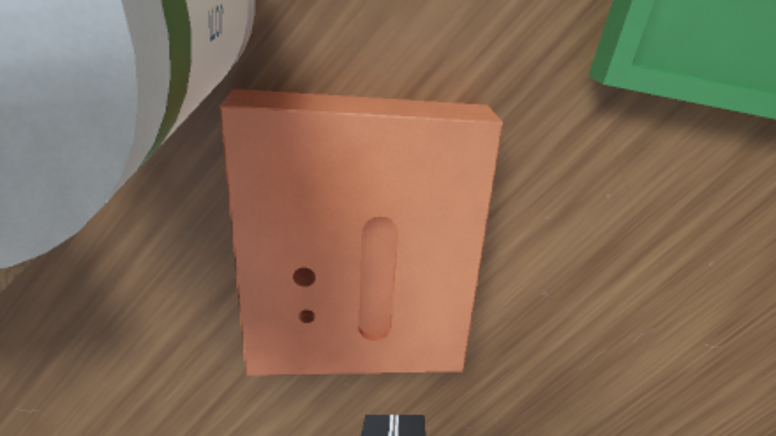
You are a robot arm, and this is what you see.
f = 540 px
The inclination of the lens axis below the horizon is 65°.
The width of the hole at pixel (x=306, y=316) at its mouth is 6 mm.
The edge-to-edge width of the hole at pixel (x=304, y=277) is 7 mm.
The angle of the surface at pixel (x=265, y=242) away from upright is 90°.
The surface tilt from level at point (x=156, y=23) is 90°.
